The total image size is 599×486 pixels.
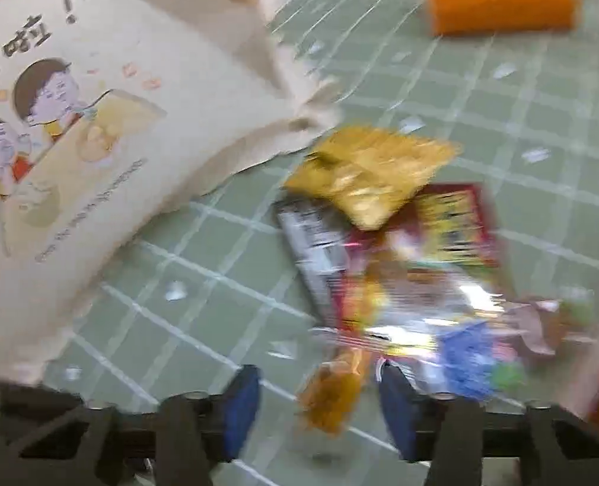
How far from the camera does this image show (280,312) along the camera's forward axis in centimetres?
28.4

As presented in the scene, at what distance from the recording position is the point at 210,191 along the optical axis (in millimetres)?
371

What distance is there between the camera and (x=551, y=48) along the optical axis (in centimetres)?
34.8

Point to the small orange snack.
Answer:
[330,395]

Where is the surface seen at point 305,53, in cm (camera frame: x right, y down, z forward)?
(0.5, -20.7, 45.0)

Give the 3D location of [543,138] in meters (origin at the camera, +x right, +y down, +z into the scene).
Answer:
(0.184, -0.082, 0.294)

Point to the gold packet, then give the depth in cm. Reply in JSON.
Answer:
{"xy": [372, 173], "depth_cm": 27.6}

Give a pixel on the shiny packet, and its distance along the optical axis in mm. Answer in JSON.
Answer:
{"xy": [431, 299], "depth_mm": 240}

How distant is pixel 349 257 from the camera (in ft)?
0.89

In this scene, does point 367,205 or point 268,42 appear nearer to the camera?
point 367,205

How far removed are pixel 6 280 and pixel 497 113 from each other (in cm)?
42.3

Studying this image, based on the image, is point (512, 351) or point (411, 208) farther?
point (411, 208)

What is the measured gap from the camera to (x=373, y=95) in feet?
1.23

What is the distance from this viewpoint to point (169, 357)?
29.1 centimetres

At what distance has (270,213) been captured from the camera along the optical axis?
13.15 inches

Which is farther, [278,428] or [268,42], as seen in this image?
[268,42]

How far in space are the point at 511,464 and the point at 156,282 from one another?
276mm

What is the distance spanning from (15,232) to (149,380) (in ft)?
0.54

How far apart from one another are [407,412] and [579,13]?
491 millimetres

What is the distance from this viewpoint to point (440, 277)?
245 mm
